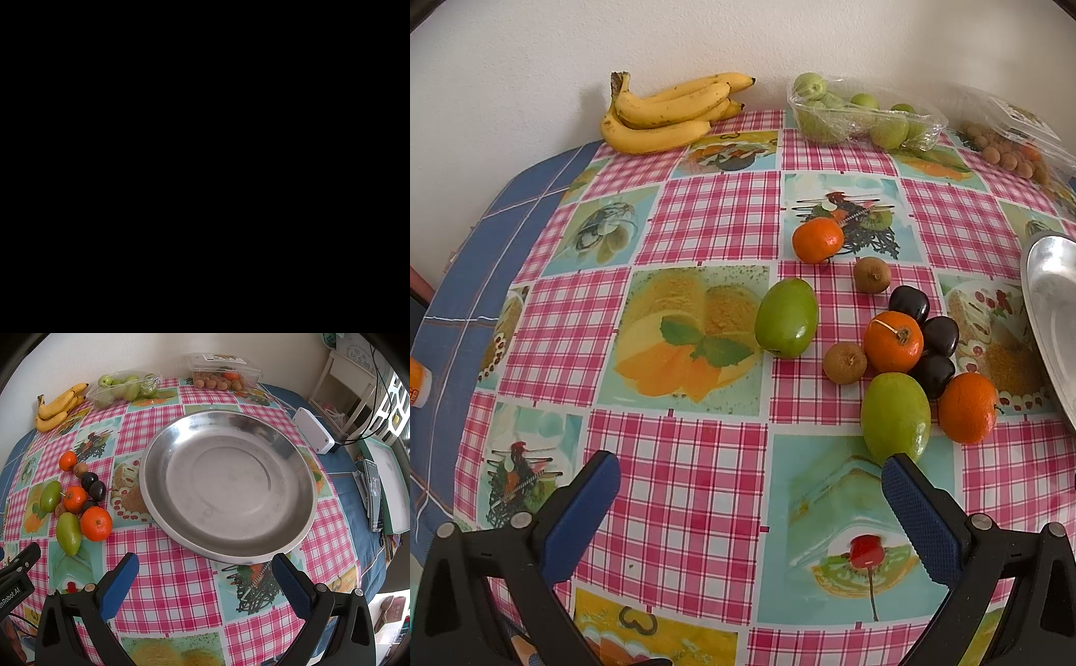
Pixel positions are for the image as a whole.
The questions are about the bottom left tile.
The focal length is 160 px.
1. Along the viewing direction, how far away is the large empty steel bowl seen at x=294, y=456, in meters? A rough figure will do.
about 0.21 m
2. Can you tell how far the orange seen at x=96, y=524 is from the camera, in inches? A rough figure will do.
about 5 in
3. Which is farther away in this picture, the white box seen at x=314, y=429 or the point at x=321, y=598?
the white box seen at x=314, y=429
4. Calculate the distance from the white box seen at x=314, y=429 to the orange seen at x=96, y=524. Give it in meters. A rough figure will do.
about 0.41 m
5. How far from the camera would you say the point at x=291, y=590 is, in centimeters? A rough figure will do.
about 7 cm
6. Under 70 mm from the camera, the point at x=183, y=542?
no
